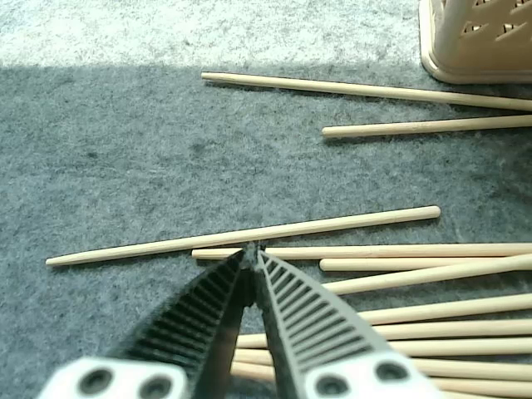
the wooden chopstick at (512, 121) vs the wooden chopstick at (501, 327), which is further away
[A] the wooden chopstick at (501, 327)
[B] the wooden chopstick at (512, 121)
B
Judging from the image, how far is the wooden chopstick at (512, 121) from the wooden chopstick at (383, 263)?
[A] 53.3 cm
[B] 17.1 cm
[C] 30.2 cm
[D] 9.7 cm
D
